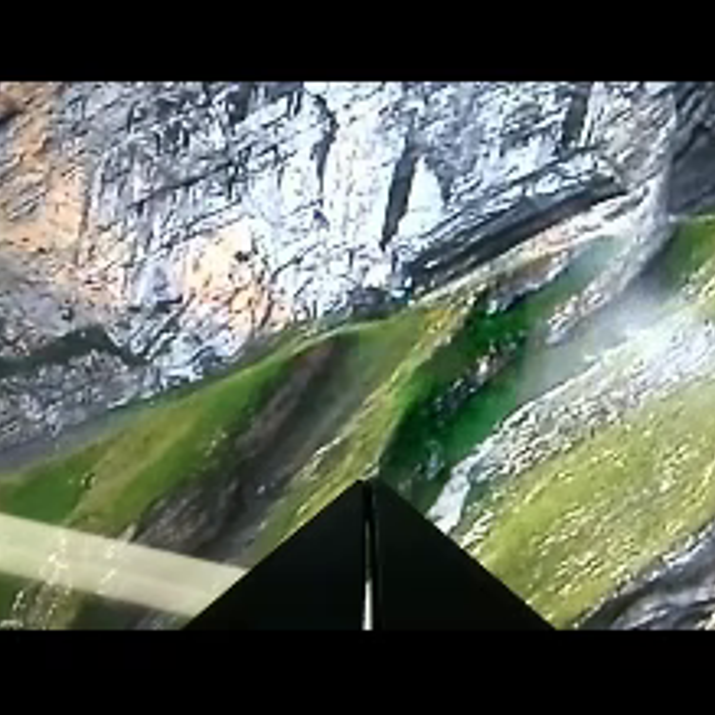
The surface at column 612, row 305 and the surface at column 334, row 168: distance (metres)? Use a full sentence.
The Euclidean distance from the surface at column 612, row 305 to the surface at column 334, row 168 measures 0.110 m.
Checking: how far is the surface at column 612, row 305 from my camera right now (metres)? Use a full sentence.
The distance from the camera to the surface at column 612, row 305 is 0.270 m.
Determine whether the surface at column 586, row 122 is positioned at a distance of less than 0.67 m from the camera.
Yes.
